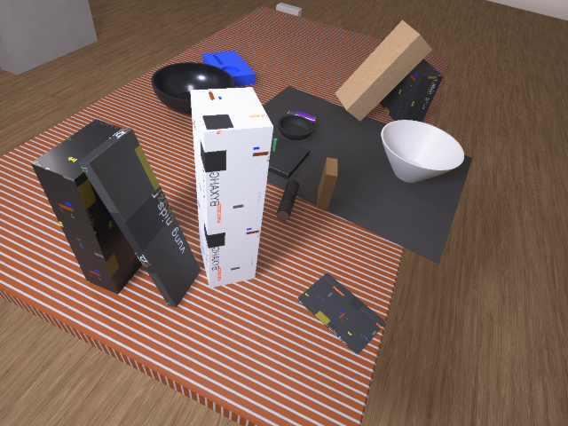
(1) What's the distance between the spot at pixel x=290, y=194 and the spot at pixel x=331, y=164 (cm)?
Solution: 6.8 cm
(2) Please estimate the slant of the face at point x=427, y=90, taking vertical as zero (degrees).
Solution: 0 degrees
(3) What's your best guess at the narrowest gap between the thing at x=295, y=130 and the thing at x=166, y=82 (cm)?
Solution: 8.9 cm
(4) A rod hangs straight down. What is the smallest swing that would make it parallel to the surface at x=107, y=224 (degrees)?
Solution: 0 degrees
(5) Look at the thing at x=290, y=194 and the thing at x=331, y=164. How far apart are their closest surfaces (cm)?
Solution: 2.8 cm
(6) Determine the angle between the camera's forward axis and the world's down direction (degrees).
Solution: 44 degrees
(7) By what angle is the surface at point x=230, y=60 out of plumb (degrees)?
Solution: 90 degrees
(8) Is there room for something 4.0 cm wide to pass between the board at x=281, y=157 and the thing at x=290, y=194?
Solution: no
